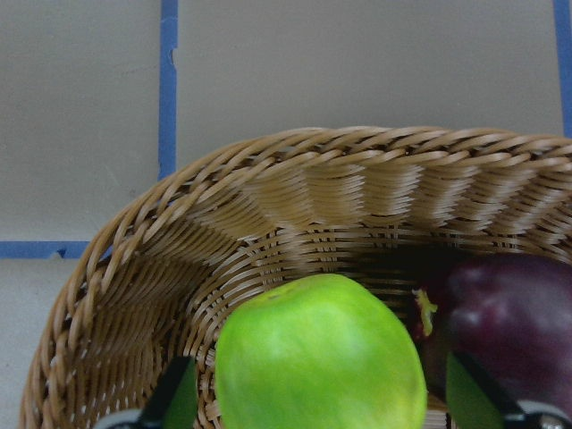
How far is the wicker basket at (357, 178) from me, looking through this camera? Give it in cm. 17.9 centimeters
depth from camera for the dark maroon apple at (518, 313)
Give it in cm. 15.6 centimeters
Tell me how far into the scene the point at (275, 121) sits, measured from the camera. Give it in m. 0.240 meters
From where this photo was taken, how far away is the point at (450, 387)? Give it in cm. 14.2 centimeters
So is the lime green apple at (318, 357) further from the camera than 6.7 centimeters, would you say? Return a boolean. true
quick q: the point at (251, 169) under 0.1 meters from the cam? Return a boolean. false
